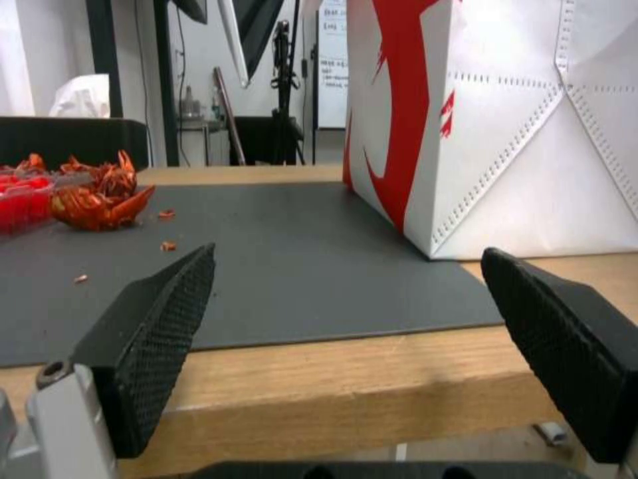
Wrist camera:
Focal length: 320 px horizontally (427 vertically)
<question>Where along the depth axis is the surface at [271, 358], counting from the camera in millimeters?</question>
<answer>~130 mm</answer>
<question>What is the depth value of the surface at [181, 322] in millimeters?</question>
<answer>~93 mm</answer>
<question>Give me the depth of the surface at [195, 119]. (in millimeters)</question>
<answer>~1742 mm</answer>
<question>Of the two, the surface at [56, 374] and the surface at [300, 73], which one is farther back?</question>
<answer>the surface at [300, 73]</answer>
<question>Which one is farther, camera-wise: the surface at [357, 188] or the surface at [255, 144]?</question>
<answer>the surface at [255, 144]</answer>
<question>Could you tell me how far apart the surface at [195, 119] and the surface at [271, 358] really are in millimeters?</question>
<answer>~1820 mm</answer>
